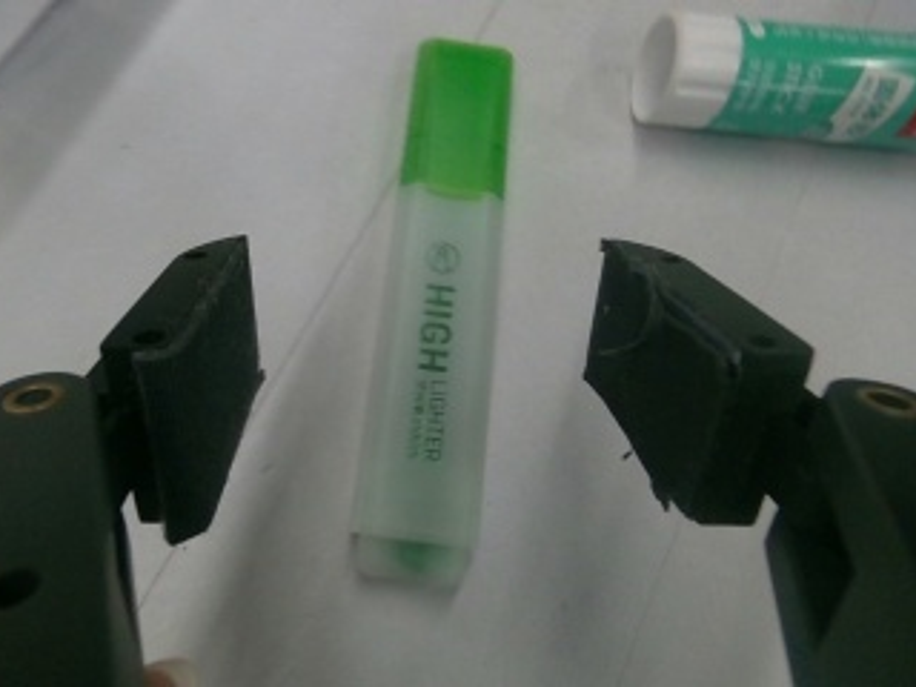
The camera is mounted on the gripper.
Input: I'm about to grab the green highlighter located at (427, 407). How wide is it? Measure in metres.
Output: ~0.02 m
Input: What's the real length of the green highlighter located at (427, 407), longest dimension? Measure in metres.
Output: ~0.12 m
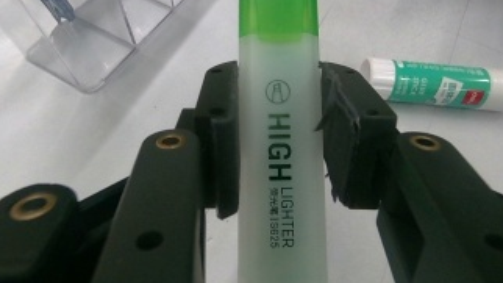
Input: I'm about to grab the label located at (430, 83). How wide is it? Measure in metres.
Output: ~0.02 m
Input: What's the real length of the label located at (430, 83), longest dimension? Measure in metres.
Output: ~0.06 m
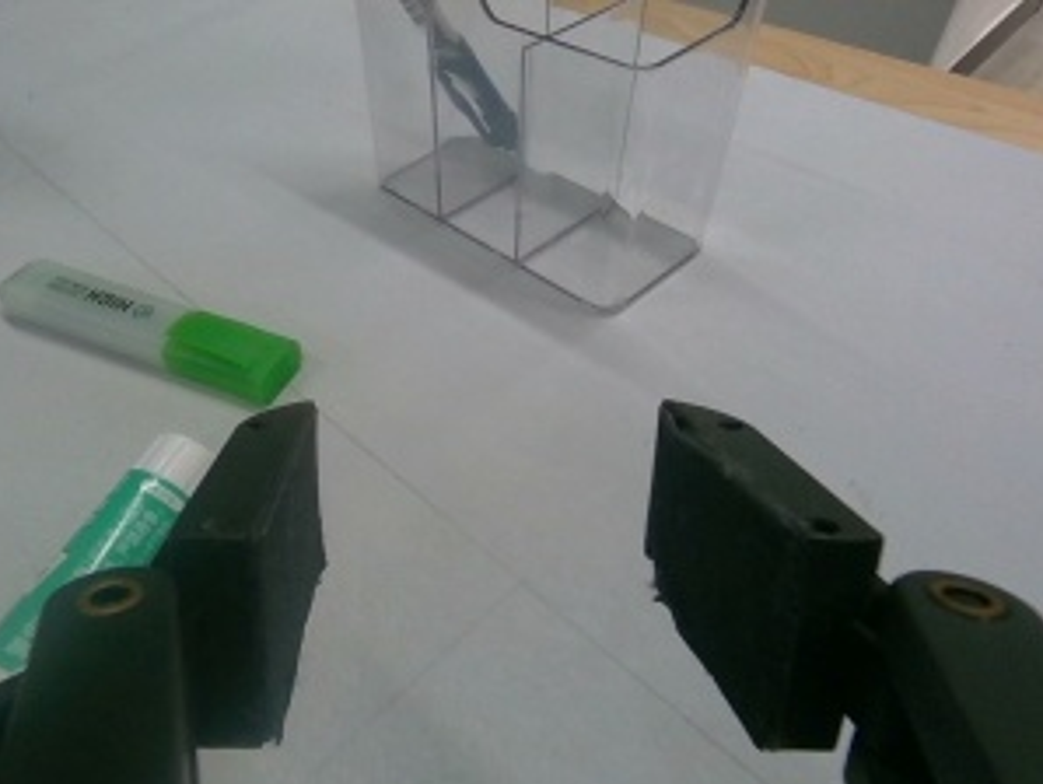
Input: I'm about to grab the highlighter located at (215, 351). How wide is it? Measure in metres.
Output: ~0.02 m
